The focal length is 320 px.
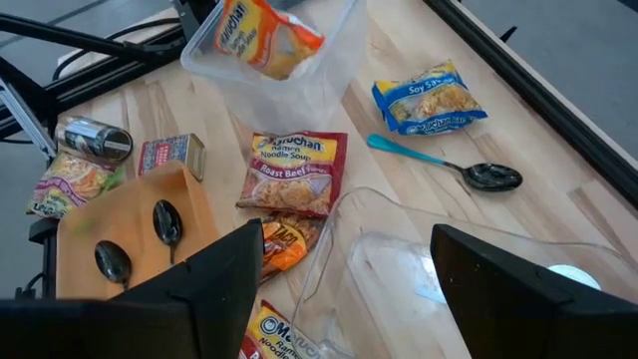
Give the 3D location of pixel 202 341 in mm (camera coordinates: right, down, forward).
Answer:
(-23, 32, 63)

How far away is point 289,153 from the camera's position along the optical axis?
0.431 meters

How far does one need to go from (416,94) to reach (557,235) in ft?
0.791

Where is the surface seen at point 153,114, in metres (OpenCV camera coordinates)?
(-0.303, -0.122, 0.587)

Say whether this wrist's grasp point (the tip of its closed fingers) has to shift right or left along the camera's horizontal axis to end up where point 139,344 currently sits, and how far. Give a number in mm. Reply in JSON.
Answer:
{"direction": "left", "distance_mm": 35}

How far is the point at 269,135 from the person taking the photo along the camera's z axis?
0.474m

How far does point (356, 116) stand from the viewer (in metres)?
0.500

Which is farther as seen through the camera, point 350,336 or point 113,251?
point 113,251

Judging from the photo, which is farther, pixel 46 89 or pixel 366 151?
pixel 46 89

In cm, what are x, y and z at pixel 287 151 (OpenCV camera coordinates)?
(-4.2, -4.0, 43.2)

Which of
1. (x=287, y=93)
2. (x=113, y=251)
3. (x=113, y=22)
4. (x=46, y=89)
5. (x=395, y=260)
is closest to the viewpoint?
(x=287, y=93)

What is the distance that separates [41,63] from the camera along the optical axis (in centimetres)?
206.5

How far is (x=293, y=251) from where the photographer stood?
1.362 ft

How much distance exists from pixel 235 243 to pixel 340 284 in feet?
1.081

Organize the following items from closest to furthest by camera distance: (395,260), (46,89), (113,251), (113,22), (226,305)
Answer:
(226,305), (395,260), (113,251), (46,89), (113,22)

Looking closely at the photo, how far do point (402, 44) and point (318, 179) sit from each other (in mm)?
300

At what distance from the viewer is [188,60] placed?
15.85 inches

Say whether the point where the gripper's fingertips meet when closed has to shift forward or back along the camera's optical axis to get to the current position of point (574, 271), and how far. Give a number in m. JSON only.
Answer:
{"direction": "forward", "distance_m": 0.153}

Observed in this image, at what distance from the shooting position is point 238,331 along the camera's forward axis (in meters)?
0.083

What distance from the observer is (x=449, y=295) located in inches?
3.69

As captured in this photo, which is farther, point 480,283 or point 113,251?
point 113,251

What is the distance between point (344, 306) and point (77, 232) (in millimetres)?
384

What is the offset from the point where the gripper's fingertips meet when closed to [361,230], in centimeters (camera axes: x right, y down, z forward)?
(4.4, 4.6, 30.9)

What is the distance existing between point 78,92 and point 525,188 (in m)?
0.794

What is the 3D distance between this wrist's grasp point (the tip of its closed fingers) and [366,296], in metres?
0.300

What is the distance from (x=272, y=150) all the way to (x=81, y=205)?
27.6 cm

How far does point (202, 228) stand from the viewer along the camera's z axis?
0.406m
